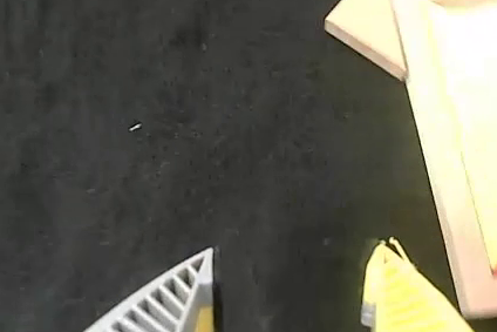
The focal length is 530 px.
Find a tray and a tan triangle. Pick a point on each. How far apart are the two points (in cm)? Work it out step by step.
Tray: at (435, 177), depth ≈ 17.7 cm
Tan triangle: at (367, 15), depth ≈ 19.4 cm
Difference in the image plane ≈ 6.2 cm
Depth difference = 19.4 - 17.7 = 1.7 cm
Straight-line distance = √(difference in the image plane² + depth difference²) = √(6.2² + 1.7²) = 6.4 cm
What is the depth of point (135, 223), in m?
0.182
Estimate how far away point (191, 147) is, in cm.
18.9
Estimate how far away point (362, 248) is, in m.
0.176
